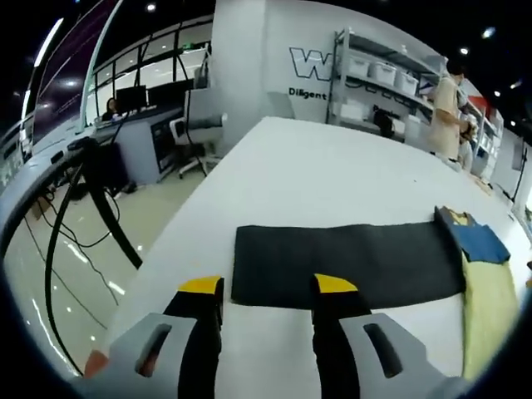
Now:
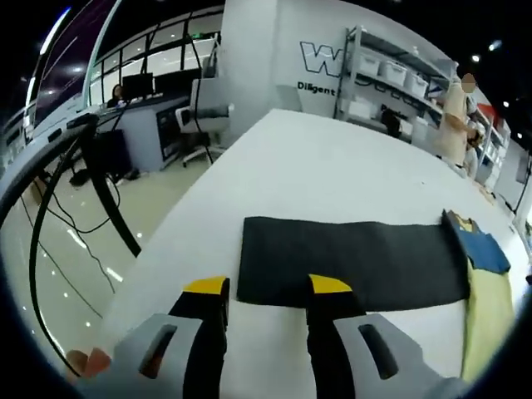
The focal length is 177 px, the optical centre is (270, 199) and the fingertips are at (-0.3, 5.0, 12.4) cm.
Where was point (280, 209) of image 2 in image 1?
[272, 216]
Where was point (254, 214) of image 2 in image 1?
[246, 223]
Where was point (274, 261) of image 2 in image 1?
[267, 266]
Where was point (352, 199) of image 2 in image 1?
[344, 202]
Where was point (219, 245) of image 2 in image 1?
[215, 253]
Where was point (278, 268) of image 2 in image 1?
[271, 272]
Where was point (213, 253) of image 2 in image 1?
[209, 261]
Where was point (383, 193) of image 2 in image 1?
[375, 194]
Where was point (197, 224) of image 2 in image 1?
[193, 234]
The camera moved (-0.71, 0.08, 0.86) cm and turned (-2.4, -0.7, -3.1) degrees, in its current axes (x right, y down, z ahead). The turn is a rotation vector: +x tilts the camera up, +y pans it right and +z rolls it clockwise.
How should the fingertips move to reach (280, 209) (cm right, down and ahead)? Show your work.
Same point in image 1: (272, 216)
Lens distortion: small
Corrected for the turn = (272, 216) rotated by (2.4, 0.7, 3.1) degrees = (273, 209)
Shift in x = 273 - 280 = -7 px, too small to triangulate
Depth ≈ 21.0 cm
Right of the camera = (x - centre x) * depth / focal length = (280 - 270) * 21.0 / 177 = 1.2 cm
Down from the camera = (y - centre y) * depth / focal length = (209 - 199) * 21.0 / 177 = 1.2 cm
From the fingertips = (right, down, depth) - fingertips = (1.2, 1.2, 21.0) - (-0.3, 5.0, 12.4) = (1.5, -3.8, 8.6) cm
Is that point where the fingertips would close? no
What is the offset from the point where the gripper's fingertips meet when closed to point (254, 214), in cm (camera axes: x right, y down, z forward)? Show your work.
Same point in image 1: (246, 223)
Lens distortion: small
Corrected for the turn = (246, 223) rotated by (2.4, 0.7, 3.1) degrees = (247, 214)
Shift in x = 247 - 254 = -7 px, too small to triangulate
Depth ≈ 19.9 cm
Right of the camera = (x - centre x) * depth / focal length = (254 - 270) * 19.9 / 177 = -1.8 cm
Down from the camera = (y - centre y) * depth / focal length = (214 - 199) * 19.9 / 177 = 1.7 cm
From the fingertips = (right, down, depth) - fingertips = (-1.8, 1.7, 19.9) - (-0.3, 5.0, 12.4) = (-1.5, -3.3, 7.5) cm
Is that point where the fingertips would close? no
